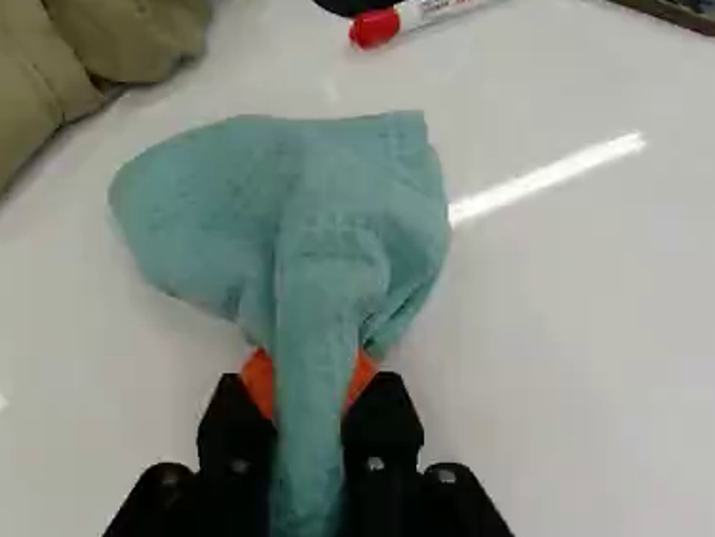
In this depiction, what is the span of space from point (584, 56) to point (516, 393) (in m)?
0.22

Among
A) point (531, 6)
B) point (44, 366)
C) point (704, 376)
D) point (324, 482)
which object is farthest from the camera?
point (531, 6)

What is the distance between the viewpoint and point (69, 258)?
0.21 meters

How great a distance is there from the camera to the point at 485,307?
0.743 ft

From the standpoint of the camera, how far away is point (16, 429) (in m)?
0.18

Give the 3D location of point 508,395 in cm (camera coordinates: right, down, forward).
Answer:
(6.7, 5.7, 21.0)

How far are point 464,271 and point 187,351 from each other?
14.1 cm

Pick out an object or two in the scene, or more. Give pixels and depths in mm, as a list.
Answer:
- tan fabric cap [59,8]: 231 mm
- blue-green cloth towel [305,218]: 141 mm
- white tabletop [666,362]: 224 mm

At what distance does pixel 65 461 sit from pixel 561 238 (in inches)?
10.16

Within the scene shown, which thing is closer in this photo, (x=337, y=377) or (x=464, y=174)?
(x=337, y=377)

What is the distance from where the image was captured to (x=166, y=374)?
0.647ft

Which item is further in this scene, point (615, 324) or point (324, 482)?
point (615, 324)

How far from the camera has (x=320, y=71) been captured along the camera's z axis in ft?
0.92

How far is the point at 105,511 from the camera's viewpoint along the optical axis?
0.564ft

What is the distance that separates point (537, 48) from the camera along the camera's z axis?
11.89 inches

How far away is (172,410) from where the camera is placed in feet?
0.63

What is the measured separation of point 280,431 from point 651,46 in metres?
0.34

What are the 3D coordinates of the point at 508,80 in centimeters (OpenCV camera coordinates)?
(9.0, -11.3, 28.9)
